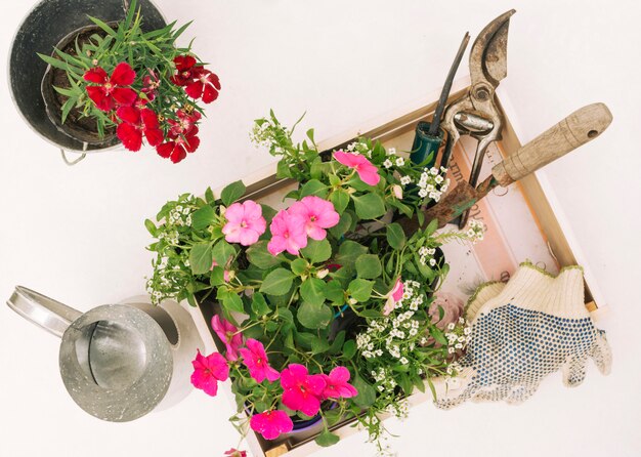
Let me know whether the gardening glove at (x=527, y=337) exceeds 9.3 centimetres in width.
Yes.
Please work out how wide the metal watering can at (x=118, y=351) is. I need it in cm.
Approximately 11.5 centimetres.
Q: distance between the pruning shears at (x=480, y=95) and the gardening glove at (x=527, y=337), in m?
Roughly 0.225 metres.
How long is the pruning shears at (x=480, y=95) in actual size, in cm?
I'd say 19.4 centimetres.
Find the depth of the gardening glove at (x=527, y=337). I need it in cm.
80.8 centimetres from the camera.
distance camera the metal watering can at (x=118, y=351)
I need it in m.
Somewhere near 0.839 metres.
